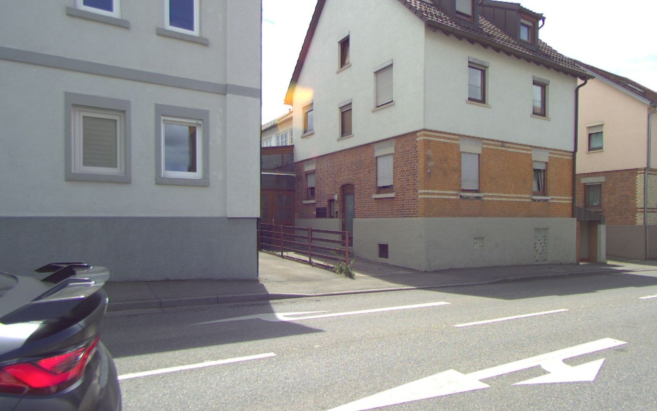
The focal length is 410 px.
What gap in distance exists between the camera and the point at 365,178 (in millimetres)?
15503

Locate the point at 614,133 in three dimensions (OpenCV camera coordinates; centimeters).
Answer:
(1505, -363, 2218)

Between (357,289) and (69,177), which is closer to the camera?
(69,177)

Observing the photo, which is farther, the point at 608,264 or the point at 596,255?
the point at 596,255

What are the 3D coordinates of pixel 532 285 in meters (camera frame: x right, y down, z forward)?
(5.30, 2.00, 10.77)

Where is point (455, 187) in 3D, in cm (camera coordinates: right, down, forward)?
(424, -58, 1391)

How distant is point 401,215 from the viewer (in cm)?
1377

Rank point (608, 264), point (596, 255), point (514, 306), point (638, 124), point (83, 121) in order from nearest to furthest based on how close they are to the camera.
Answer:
point (514, 306), point (83, 121), point (608, 264), point (596, 255), point (638, 124)

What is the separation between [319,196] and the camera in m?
18.3

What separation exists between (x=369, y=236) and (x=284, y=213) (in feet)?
20.6

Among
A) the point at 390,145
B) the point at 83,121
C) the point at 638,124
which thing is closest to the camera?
the point at 83,121

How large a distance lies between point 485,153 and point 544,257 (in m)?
5.18

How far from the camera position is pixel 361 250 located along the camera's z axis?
612 inches

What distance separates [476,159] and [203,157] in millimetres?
9611

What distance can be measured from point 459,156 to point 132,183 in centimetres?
1028

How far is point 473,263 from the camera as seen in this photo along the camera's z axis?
14.2m

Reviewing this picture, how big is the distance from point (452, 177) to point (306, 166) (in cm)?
762

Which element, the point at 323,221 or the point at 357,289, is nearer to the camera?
the point at 357,289

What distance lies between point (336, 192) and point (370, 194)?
7.97 ft

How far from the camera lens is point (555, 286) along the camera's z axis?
424 inches

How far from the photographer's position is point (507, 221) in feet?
50.1

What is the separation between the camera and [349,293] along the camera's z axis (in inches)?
349

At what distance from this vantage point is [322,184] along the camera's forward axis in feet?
59.8
